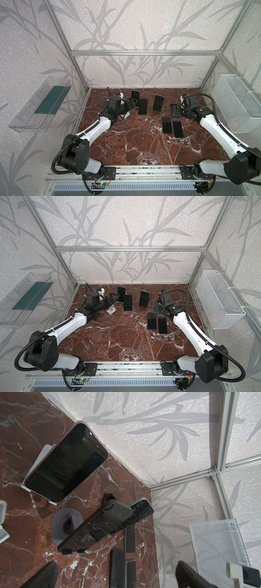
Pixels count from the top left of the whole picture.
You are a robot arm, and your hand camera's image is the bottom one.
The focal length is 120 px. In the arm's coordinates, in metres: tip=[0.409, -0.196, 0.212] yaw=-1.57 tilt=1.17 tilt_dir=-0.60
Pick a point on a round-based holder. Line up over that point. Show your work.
Round-based holder: pixel (64, 520)
Where the gripper would land: (19, 561)
Gap right in the image: about 0.066 m
Gap up in the image: about 0.078 m
Image right, in the arm's axes = (cos(yaw), sin(yaw)) = (cos(-1.57), sin(-1.57)) = (0.001, -1.000)
Image up, in the arm's axes = (-sin(yaw), cos(yaw)) = (1.000, 0.001)
Move = gap right * image right + gap up * image up = 0.066 * (0.001, -1.000) + 0.078 * (1.000, 0.001) = (0.078, -0.066) m
Goal = tip + move = (0.409, -0.196) + (0.078, -0.066) = (0.487, -0.262) m
Distance to move = sqrt(0.078^2 + (-0.066)^2) = 0.102 m
Lined up already (within 0.02 m)? 0.102 >= 0.02, so no
